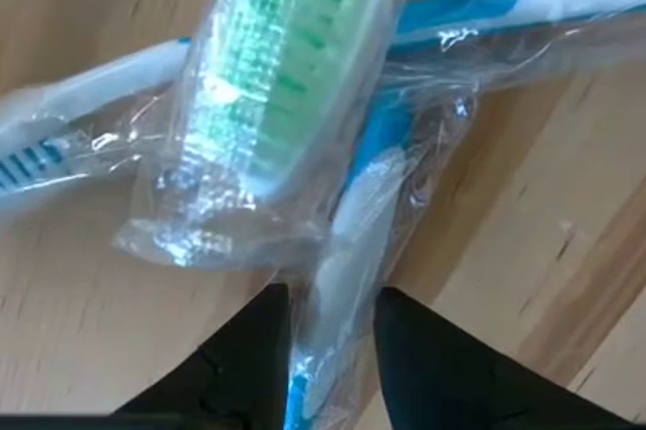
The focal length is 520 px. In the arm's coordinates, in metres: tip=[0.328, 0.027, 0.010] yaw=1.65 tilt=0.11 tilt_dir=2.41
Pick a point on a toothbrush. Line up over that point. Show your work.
Toothbrush: pixel (15, 148)
Going straight down, the gripper lands at: (333, 318)
Offset right in the image ≈ -0.055 m
Offset up in the image ≈ 0.037 m
Image right, in the arm's axes = (cos(yaw), sin(yaw)) = (cos(1.65), sin(1.65)) = (-0.079, 0.997)
Image up, in the arm's axes = (-sin(yaw), cos(yaw)) = (-0.997, -0.079)
Move = offset right × image right + offset up × image up = -0.055 × (-0.079, 0.997) + 0.037 × (-0.997, -0.079) = (-0.033, -0.058) m
Goal = tip + move = (0.328, 0.027) + (-0.033, -0.058) = (0.295, -0.031) m
Distance to move = √((-0.033)² + (-0.058)²) = 0.067 m
Lined up already (within 0.02 m)? 0.067 ≥ 0.02, so no
